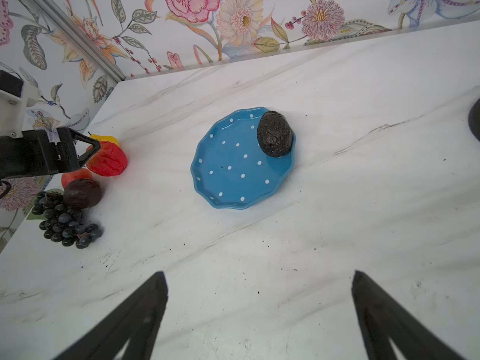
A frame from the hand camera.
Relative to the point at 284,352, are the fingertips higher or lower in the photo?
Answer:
Higher
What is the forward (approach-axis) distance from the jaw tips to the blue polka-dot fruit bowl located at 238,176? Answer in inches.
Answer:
Approximately 9.8 in
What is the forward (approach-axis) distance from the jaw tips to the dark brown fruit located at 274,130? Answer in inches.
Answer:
Approximately 9.3 in
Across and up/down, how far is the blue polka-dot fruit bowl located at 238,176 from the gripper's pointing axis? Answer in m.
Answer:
Left by 0.038 m and down by 0.075 m
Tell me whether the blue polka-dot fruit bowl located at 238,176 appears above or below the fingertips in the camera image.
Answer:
Above
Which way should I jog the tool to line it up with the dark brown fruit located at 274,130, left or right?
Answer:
Right
